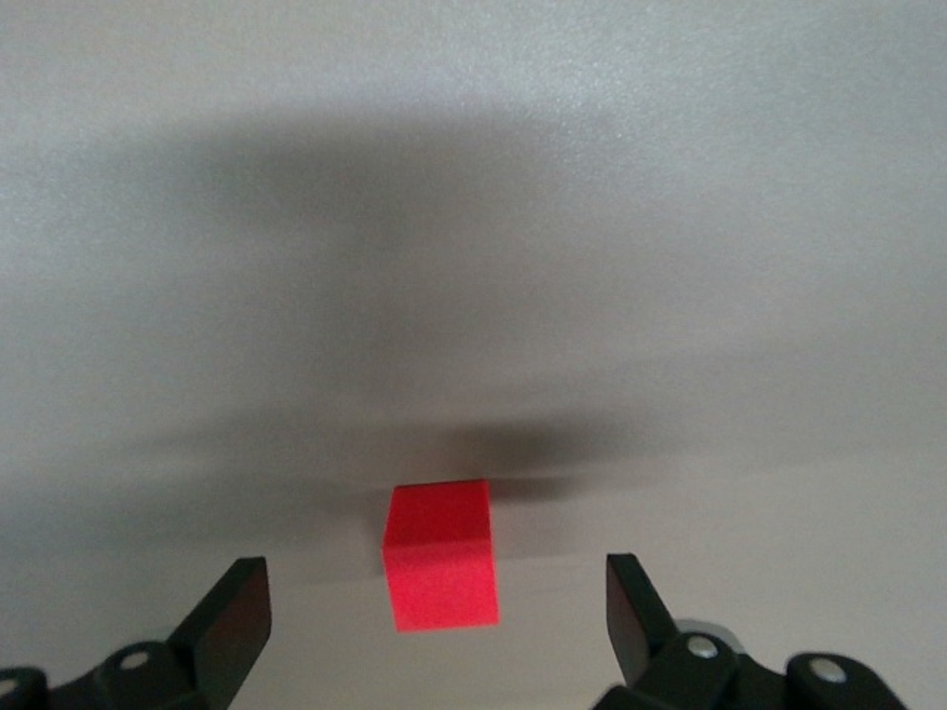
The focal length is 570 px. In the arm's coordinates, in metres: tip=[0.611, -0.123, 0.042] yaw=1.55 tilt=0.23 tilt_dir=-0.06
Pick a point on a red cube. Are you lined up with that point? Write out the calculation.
Red cube: at (438, 540)
Where the gripper would land: (444, 506)
Offset right in the image ≈ -0.001 m
Offset up in the image ≈ -0.005 m
Image right, in the arm's axes = (cos(yaw), sin(yaw)) = (cos(1.55), sin(1.55)) = (0.021, 1.000)
Image up, in the arm's axes = (-sin(yaw), cos(yaw)) = (-1.000, 0.021)
Move = offset right · image right + offset up · image up = -0.001 · (0.021, 1.000) + (-0.005) · (-1.000, 0.021) = (0.005, -0.001) m
Target = tip + move = (0.611, -0.123) + (0.005, -0.001) = (0.616, -0.124) m
Distance to move = √(0.005² + (-0.001)²) = 0.005 m
Lined up (within 0.02 m)? 0.005 < 0.02, so yes
